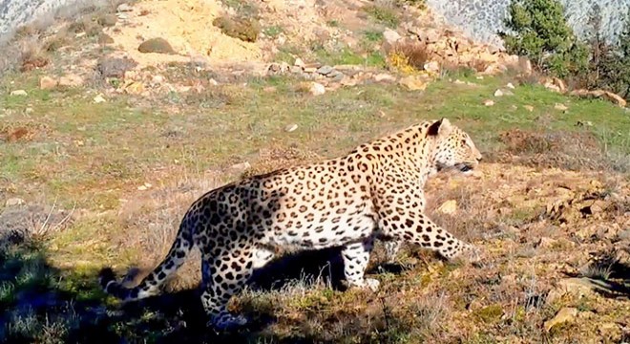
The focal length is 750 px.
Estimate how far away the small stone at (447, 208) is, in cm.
1161.7
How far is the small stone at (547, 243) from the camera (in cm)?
862.5
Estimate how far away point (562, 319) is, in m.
6.21
